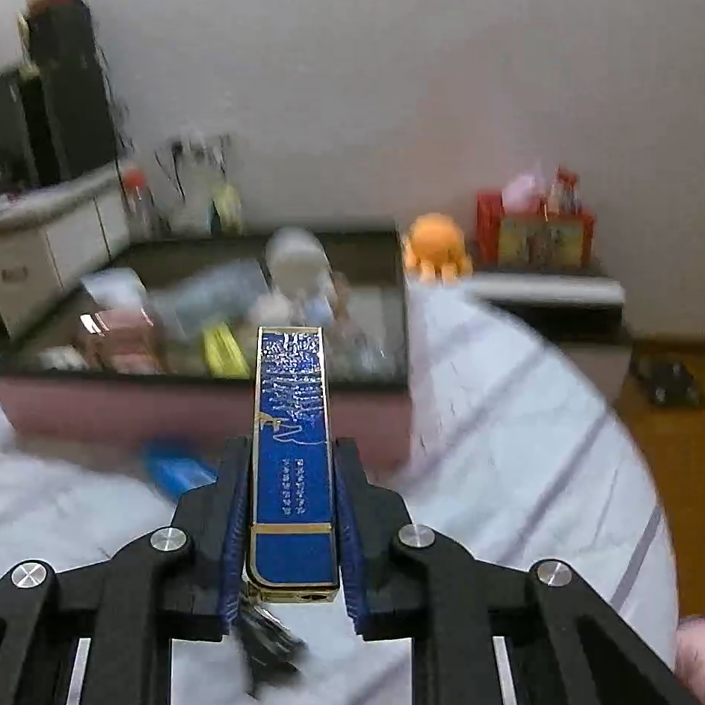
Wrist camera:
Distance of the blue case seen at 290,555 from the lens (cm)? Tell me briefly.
Looking through the camera, the blue case seen at 290,555 is about 9 cm away.
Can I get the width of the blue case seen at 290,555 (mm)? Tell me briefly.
The estimated width of the blue case seen at 290,555 is 19 mm.
